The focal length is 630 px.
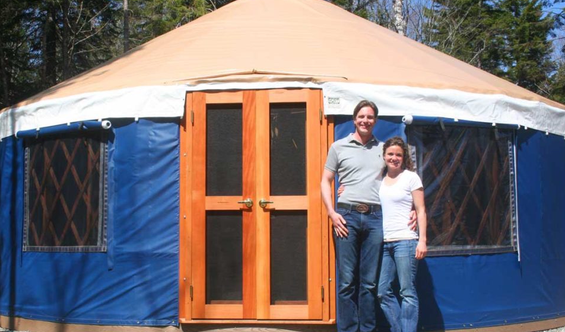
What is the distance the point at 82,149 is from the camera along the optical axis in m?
4.10

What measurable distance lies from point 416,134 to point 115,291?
6.88 feet

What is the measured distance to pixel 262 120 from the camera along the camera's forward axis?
12.3 feet

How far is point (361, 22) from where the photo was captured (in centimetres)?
537

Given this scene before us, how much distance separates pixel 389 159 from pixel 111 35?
13.3 m

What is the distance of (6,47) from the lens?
39.0ft

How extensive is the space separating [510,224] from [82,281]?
109 inches

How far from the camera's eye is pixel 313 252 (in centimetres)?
366

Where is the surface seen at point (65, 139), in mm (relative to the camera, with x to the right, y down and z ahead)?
(-1438, -179, 4187)

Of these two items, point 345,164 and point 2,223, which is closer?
point 345,164

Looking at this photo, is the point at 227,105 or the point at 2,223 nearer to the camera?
the point at 227,105

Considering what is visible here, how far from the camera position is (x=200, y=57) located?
170 inches

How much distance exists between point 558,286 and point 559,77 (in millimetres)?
14639

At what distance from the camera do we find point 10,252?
174 inches

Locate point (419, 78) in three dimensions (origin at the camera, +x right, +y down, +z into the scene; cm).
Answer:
(88, -56, 406)

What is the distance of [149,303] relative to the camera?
12.4ft

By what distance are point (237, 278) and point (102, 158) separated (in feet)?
3.84

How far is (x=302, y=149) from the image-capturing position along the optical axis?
3.78 m

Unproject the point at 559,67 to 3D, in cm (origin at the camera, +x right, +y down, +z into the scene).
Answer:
(796, -284, 1814)

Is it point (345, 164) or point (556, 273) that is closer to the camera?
point (345, 164)

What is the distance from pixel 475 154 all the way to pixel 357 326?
4.53 feet
